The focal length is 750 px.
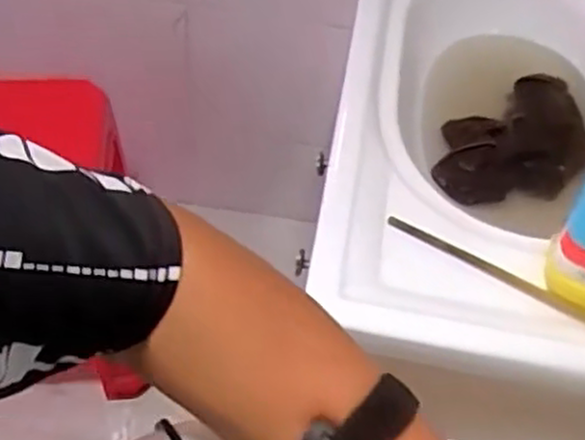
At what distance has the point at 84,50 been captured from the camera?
1767 millimetres

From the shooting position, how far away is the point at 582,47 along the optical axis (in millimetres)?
1028

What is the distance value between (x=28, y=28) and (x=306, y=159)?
67.9 cm

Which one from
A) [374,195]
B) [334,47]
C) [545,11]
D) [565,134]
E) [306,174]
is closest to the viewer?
[374,195]

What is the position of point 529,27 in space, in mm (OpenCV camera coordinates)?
(335, -272, 1059)

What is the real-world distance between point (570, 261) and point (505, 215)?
9.66 inches

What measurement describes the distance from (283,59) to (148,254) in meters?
1.33

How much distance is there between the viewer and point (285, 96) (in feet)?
5.46

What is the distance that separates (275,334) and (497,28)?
2.825ft

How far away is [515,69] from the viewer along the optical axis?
1.07 meters

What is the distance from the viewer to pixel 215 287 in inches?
13.53

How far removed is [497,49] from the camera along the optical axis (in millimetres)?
1078

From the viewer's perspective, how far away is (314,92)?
160.9 cm

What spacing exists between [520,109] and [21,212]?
847mm

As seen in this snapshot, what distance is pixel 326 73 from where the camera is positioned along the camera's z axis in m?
1.57

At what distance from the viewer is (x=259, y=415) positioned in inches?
13.17

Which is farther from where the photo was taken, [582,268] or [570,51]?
[570,51]

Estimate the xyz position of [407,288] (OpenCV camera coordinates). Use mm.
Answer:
(103, 62, 681)

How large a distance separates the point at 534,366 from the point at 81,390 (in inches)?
38.61

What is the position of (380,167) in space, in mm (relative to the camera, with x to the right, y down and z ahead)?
(95, -57, 815)

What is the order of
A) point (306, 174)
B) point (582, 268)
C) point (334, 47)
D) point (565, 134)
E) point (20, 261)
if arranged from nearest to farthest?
point (20, 261) → point (582, 268) → point (565, 134) → point (334, 47) → point (306, 174)

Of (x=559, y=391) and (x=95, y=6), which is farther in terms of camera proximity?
(x=95, y=6)

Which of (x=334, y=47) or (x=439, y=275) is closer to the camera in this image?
(x=439, y=275)
